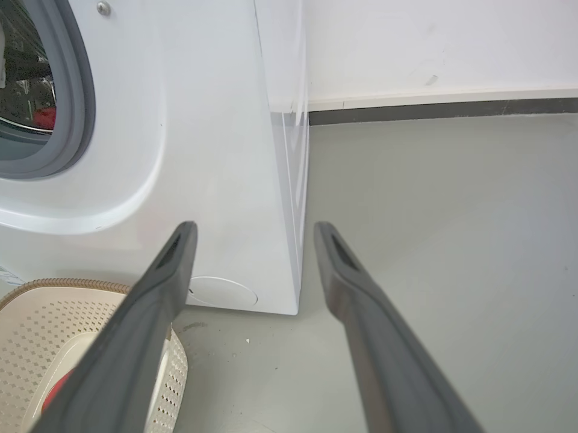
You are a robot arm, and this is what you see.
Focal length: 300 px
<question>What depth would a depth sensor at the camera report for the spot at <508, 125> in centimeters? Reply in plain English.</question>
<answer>Close to 77.9 cm.</answer>
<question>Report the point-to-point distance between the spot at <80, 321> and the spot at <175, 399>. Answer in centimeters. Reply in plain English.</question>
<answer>I'd say 24.0 cm.</answer>
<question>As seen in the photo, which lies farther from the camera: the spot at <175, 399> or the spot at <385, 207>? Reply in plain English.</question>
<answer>The spot at <385, 207>, I'd say.</answer>
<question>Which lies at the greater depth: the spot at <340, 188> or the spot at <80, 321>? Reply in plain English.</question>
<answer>The spot at <340, 188> sits farther back.</answer>
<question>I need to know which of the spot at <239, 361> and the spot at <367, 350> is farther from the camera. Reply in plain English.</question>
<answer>Farther: the spot at <239, 361></answer>
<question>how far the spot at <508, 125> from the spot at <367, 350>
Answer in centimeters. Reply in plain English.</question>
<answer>The distance is about 91.5 cm.</answer>
